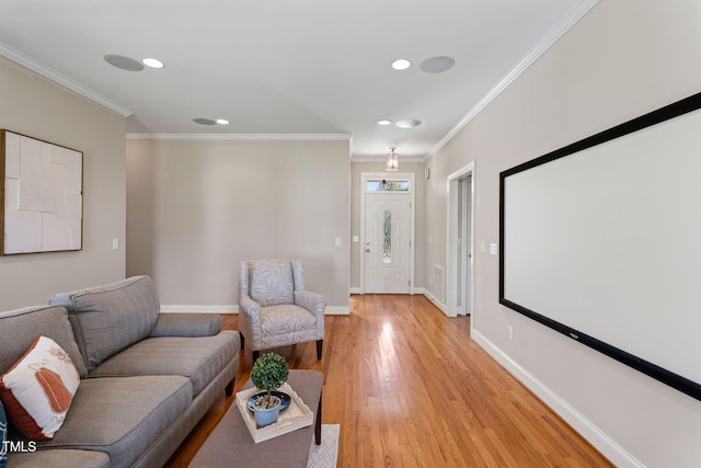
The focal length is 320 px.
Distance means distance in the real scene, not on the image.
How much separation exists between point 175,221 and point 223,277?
1.07 meters

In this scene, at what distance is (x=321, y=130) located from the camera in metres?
4.36

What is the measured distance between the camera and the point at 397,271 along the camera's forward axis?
20.2ft

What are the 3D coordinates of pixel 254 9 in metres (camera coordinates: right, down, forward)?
(-0.60, -1.40, 1.97)

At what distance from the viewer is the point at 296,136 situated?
15.0 ft

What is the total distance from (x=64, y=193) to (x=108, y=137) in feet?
2.93

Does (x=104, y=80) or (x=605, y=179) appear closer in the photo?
(x=605, y=179)

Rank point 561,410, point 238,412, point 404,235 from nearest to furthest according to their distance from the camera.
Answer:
1. point 238,412
2. point 561,410
3. point 404,235

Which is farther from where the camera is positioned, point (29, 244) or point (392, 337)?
point (392, 337)

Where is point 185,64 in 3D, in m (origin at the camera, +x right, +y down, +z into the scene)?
(-1.37, -1.42, 2.63)

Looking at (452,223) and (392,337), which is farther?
(452,223)

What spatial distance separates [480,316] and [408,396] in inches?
58.0

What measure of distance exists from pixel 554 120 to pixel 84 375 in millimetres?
3279

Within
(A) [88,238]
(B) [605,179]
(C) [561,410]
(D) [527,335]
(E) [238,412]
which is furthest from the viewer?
(A) [88,238]

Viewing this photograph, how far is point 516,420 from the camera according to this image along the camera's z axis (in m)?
2.10

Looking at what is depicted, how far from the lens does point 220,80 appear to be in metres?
2.92

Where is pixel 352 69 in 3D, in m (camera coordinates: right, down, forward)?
(0.01, -1.39, 2.67)

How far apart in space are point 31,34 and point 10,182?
1.10m

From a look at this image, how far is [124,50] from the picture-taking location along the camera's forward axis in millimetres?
2451

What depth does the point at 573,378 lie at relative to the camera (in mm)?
2016

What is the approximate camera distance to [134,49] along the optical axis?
2432 mm

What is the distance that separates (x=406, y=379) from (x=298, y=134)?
3467 millimetres

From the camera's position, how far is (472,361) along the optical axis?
3066 millimetres
